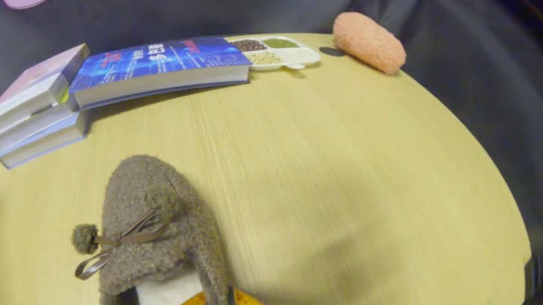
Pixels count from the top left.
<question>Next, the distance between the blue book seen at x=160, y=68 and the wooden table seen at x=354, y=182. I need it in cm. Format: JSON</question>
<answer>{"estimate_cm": 31.1}</answer>
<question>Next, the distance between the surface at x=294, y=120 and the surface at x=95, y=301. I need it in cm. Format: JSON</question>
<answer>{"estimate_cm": 33.1}</answer>
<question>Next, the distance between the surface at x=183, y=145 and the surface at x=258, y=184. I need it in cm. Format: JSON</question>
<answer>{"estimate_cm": 10.7}</answer>
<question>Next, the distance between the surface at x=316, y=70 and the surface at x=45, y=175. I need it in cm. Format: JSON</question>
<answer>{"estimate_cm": 49.0}</answer>
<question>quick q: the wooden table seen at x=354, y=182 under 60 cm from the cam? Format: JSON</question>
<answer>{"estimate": true}</answer>
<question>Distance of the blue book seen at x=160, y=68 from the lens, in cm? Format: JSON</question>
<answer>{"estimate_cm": 32.3}</answer>
